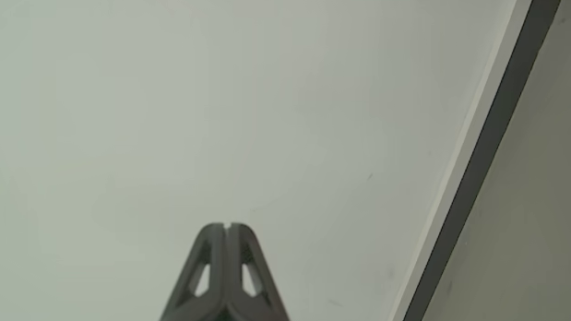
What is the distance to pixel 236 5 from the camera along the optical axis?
606 mm

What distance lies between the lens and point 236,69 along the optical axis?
64.1cm

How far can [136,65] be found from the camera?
61.6 cm

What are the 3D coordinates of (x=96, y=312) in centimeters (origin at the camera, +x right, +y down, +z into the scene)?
(-35.7, 28.4, 79.0)

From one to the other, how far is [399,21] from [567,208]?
0.334 meters

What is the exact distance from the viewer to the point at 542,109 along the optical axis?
69.6 centimetres

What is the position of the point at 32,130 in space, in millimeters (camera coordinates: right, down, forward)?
(-370, -46, 626)

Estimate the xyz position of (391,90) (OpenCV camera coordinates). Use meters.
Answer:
(0.151, -0.101, 0.697)

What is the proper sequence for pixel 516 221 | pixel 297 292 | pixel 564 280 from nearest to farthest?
pixel 564 280, pixel 516 221, pixel 297 292

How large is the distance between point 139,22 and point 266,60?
17.6 centimetres

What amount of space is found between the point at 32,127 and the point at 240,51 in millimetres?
320

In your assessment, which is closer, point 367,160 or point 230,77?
point 230,77

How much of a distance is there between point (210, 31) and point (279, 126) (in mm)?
169

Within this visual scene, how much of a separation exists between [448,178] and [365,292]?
26.7cm

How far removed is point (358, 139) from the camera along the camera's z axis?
2.372ft

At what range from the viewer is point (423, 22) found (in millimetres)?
661

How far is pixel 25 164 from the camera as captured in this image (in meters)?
0.645

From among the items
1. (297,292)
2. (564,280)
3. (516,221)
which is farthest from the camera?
(297,292)

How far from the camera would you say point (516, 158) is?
28.97 inches

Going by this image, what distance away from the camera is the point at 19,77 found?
59.3 cm

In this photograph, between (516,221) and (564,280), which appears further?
(516,221)

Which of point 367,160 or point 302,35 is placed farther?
point 367,160

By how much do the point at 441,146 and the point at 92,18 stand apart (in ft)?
1.801
